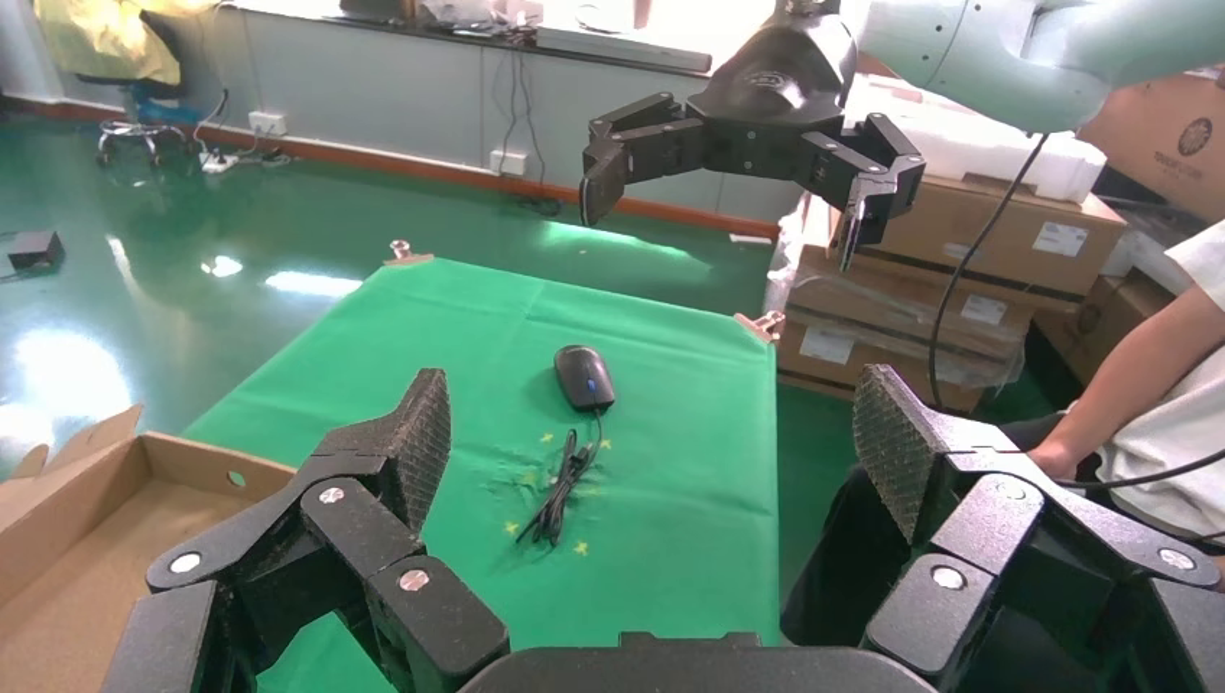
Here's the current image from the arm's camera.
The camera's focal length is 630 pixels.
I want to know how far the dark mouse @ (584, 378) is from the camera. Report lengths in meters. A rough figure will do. 0.73
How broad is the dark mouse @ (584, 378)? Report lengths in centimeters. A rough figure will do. 6
